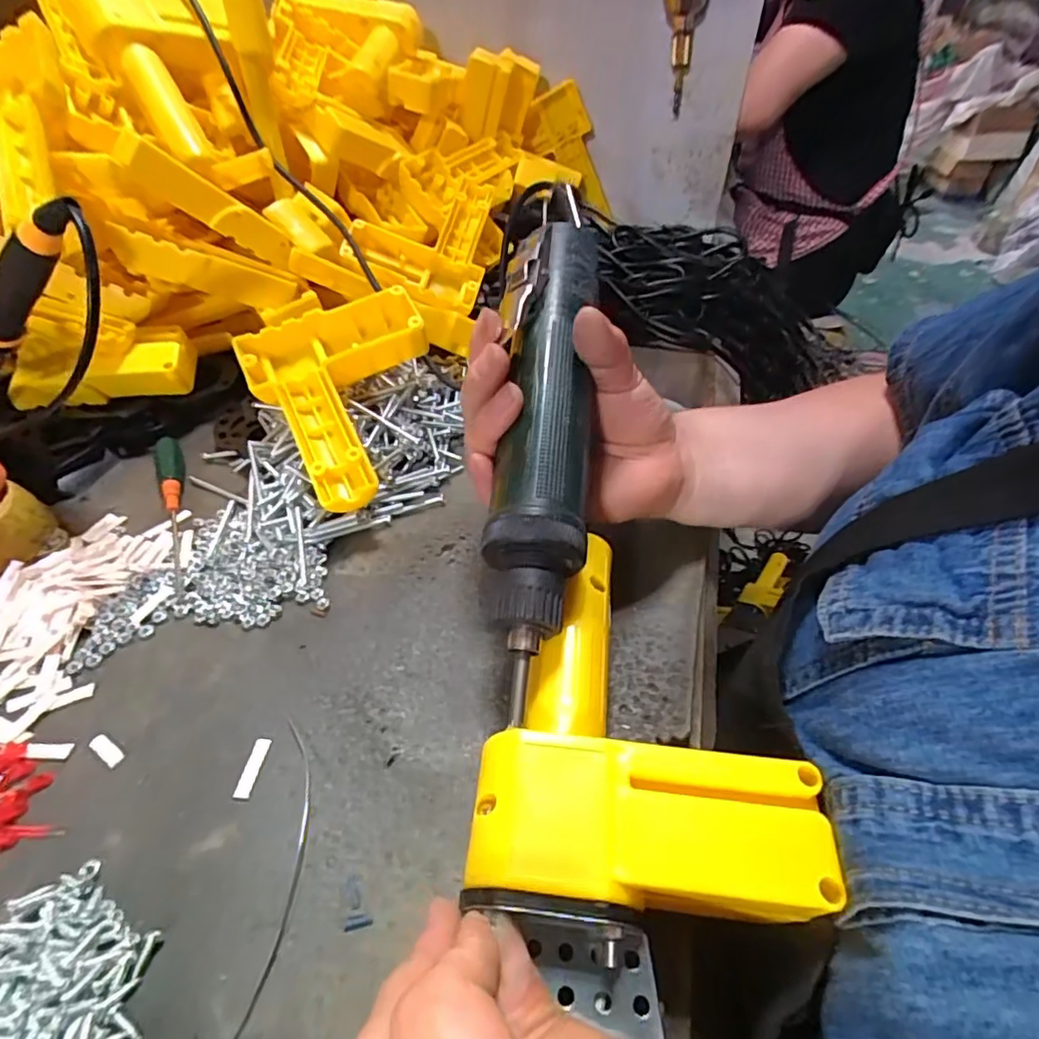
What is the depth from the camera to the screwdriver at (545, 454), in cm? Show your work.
Opposite edges: (548, 185), (523, 727)
Actual size parallel to the image plane ≈ 24.1 cm
Size in the image = √((548 − 523)² + (727 − 185)²) = 543 px
Focal length ≈ 580 px
Distance from the camera = focal length × actual size ÷ size in the image = 580 × 24.1 ÷ 543 = 25.7 cm
